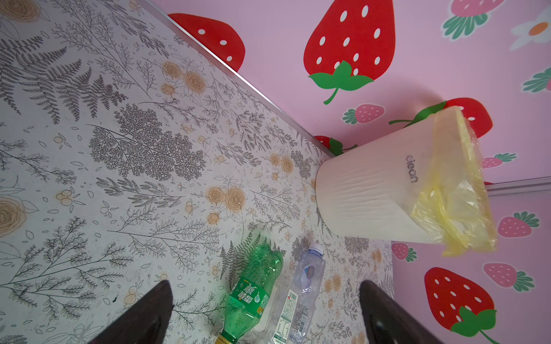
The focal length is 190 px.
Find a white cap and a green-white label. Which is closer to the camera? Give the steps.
White cap: at (316, 246), depth ≈ 44.1 cm
Green-white label: at (247, 291), depth ≈ 30.0 cm
Depths: 30.0 < 44.1
Answer: green-white label
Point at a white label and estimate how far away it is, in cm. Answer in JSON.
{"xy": [285, 319], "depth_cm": 32.6}
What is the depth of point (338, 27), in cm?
34.4
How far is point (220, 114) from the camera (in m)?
0.388
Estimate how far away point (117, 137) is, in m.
0.276
